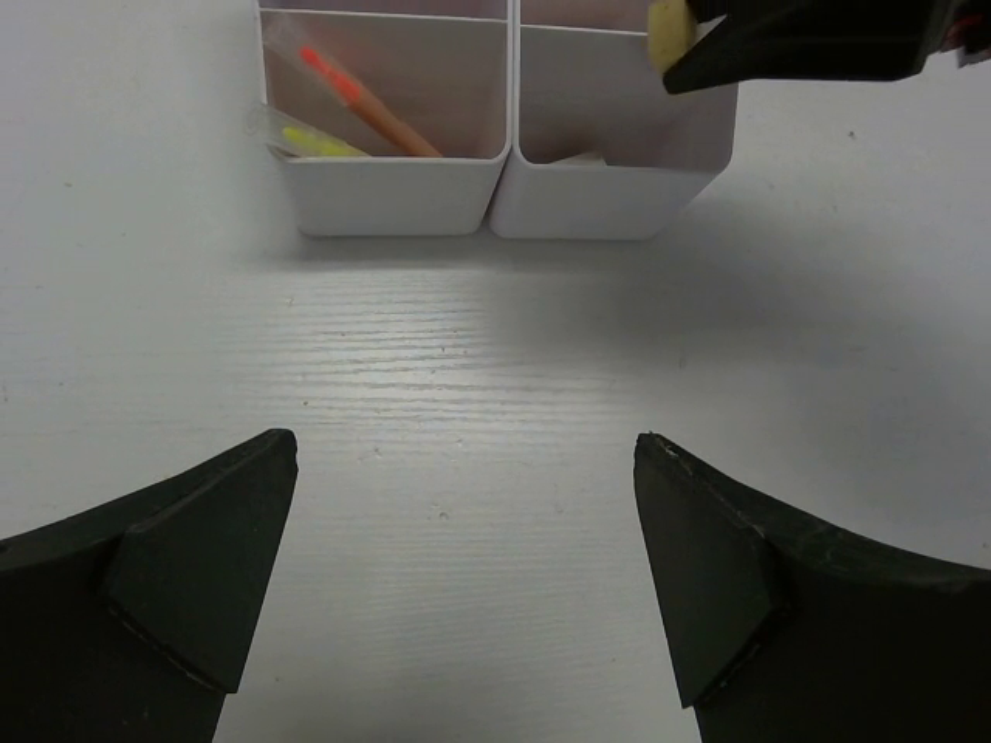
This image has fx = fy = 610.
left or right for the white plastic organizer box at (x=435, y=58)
left

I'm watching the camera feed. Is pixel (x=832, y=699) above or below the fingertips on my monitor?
below

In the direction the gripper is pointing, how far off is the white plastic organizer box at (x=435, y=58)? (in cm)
about 17.4 centimetres

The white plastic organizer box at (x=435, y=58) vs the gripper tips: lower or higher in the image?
higher

